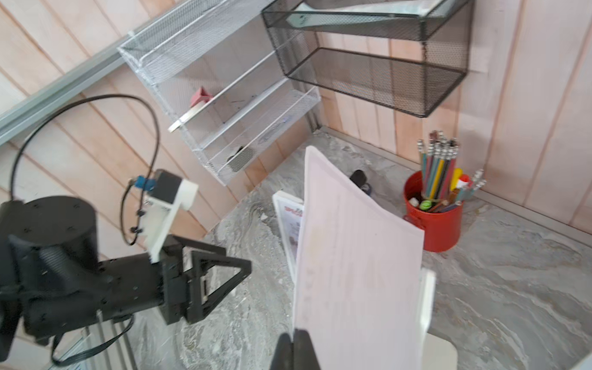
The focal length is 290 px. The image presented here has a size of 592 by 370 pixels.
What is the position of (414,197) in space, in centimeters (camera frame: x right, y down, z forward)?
(21.7, 2.1, 52.9)

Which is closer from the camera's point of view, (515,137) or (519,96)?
(519,96)

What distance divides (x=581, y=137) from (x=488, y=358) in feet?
1.087

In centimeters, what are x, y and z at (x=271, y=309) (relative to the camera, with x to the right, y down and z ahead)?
(-5.1, 23.6, 58.5)

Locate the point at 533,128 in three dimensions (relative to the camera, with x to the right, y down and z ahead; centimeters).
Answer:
(38.2, -8.5, 46.2)

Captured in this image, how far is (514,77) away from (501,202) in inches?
8.94

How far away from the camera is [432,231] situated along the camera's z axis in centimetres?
49.7

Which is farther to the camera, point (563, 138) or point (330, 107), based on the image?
point (330, 107)

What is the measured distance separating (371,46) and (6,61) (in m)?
0.646

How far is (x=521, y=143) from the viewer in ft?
1.614

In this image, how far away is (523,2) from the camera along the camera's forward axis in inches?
14.78

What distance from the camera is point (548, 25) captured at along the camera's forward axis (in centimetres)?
37.0

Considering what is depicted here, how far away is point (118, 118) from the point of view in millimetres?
605

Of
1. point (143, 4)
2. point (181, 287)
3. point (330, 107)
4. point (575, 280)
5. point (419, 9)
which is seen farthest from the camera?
point (330, 107)

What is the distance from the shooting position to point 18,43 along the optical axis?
0.476 metres

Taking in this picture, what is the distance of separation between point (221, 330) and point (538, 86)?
2.228ft

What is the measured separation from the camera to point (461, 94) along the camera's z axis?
0.517 meters

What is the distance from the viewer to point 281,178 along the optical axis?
0.815m

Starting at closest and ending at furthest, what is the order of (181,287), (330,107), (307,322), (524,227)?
(307,322)
(181,287)
(524,227)
(330,107)

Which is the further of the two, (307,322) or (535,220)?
(535,220)

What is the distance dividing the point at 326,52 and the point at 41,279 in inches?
22.74

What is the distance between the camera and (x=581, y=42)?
358 mm

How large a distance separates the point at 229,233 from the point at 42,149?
414 millimetres
